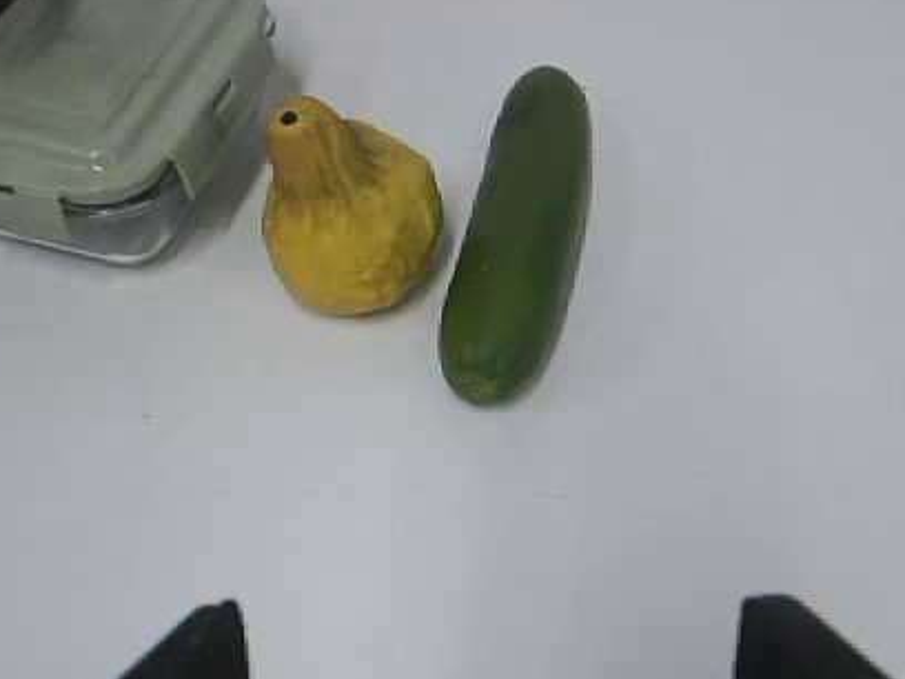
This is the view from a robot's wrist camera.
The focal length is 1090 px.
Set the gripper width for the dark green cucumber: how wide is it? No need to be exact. approx. 0.04m
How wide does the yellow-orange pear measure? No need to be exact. approx. 0.06m
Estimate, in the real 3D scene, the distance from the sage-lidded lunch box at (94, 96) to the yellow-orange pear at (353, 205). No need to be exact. approx. 0.11m
